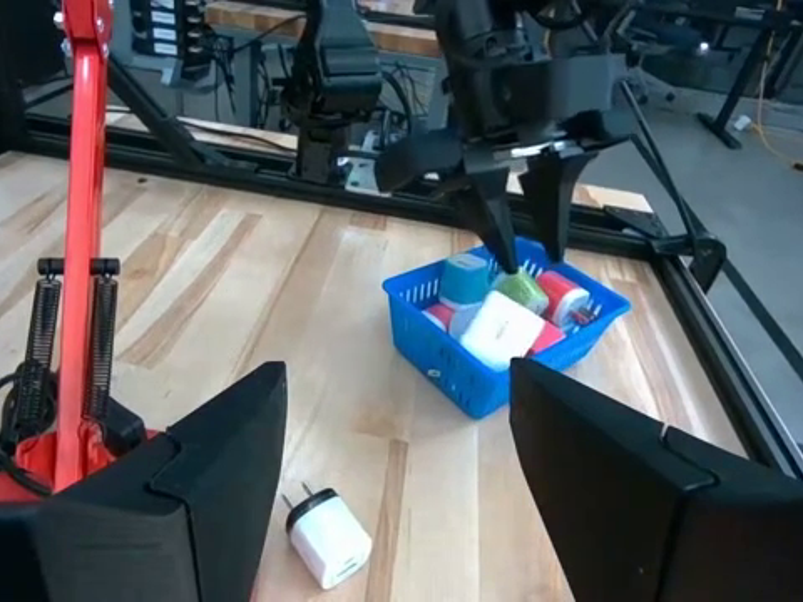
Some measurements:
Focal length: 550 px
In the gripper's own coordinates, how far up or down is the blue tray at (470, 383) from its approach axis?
down: 0.119 metres
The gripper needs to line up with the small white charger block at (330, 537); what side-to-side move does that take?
left: 0.024 metres
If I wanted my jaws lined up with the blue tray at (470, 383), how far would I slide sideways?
right: 0.062 metres
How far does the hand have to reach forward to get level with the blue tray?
~0.214 metres
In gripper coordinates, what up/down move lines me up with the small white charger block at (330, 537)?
down: 0.145 metres
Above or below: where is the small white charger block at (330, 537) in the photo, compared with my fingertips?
below
